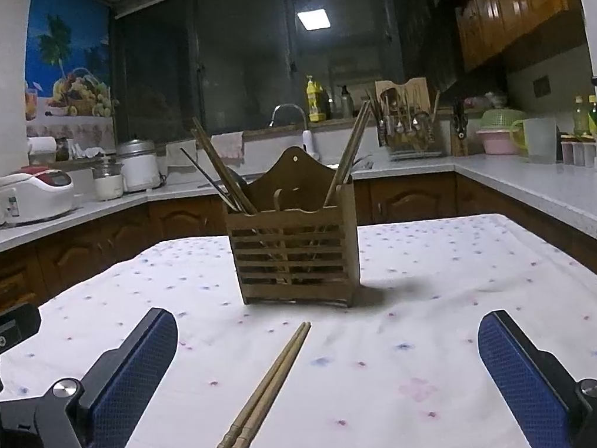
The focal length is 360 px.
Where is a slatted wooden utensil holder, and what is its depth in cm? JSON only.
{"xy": [296, 249], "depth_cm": 40.5}
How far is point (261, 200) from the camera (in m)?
0.47
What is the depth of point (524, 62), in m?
1.51
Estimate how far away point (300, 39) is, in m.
2.08
